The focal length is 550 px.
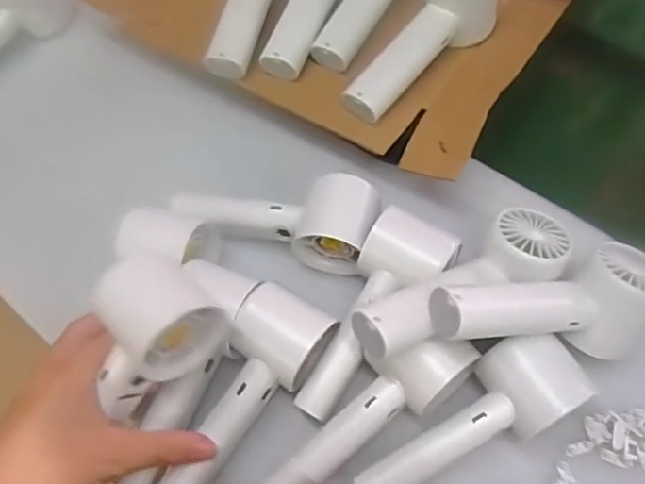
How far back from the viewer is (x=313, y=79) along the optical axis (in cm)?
47.1

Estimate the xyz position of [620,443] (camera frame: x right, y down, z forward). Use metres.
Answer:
(0.193, 0.130, 0.341)

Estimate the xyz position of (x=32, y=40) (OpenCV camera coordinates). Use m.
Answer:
(-0.280, -0.194, 0.571)

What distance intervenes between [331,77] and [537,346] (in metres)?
0.270

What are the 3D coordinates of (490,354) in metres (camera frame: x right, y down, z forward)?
(0.108, 0.072, 0.345)

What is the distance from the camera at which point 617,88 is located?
0.501 meters

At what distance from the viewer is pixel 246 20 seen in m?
0.476

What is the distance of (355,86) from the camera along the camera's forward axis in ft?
1.402

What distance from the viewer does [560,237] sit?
0.363 m

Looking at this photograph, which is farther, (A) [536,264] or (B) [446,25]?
(B) [446,25]

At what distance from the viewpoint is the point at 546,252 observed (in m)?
0.346

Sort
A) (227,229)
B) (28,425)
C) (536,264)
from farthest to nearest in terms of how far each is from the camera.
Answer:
(227,229)
(536,264)
(28,425)

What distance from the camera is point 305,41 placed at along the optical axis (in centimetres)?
46.7

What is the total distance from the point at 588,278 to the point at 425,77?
0.211 m

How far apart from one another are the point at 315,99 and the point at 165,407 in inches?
10.47

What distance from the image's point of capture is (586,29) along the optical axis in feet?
1.733

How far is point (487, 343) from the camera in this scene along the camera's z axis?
346mm

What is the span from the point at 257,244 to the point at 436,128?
0.164 meters

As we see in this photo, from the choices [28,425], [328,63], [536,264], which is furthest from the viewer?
[328,63]

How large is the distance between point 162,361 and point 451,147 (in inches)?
10.01

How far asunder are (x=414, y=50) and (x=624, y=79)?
0.215 m

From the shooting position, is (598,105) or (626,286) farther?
(598,105)

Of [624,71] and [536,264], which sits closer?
[536,264]
